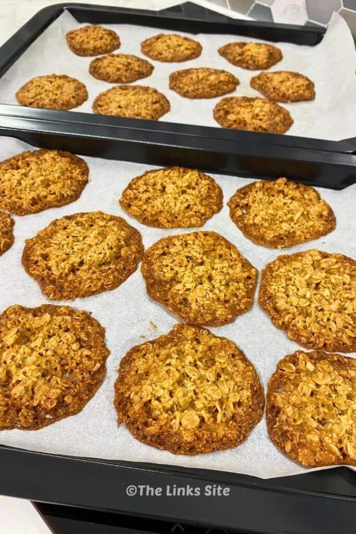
Comparing the spot at pixel 305,283 with the baked cookie at 189,392, the object at greater depth is the spot at pixel 305,283.
The depth of the spot at pixel 321,224 is 395mm.
Measured from the camera, the spot at pixel 84,424 is 308mm away.
As the crow flies, the spot at pixel 59,248 to the spot at pixel 84,424 is 119mm.
The scene depth at the spot at pixel 59,248 is 376mm.
The distance from the baked cookie at 189,392 to the spot at pixel 305,283 is 104mm.
